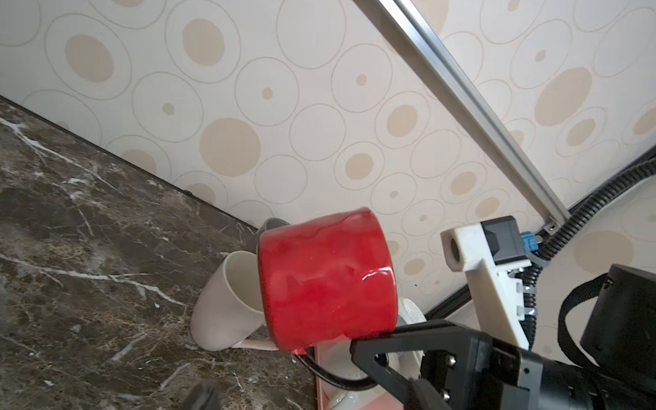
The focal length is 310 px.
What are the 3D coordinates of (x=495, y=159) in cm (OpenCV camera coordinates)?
(35.1, -8.8, 68.4)

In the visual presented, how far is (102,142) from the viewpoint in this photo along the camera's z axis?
0.490 m

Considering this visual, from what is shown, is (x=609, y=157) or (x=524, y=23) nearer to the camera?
(x=524, y=23)

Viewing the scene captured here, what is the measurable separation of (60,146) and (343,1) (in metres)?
0.440

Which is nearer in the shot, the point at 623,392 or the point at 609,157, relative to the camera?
the point at 623,392

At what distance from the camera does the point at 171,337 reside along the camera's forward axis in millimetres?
343

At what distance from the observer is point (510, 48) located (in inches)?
21.87

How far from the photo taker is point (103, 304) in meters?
0.314

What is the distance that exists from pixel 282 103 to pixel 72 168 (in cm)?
31.5

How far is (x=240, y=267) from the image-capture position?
1.234 ft

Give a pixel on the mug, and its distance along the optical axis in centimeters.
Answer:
(325, 280), 19.3 centimeters

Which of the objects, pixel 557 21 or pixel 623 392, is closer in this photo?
pixel 623 392

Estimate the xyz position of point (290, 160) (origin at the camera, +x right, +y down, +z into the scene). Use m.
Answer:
(-0.073, -0.078, 0.594)

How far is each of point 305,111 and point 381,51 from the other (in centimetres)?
15.1

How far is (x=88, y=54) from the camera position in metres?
0.427

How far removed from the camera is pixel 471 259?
0.226m

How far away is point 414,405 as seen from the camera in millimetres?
84

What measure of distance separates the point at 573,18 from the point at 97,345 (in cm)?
79.3
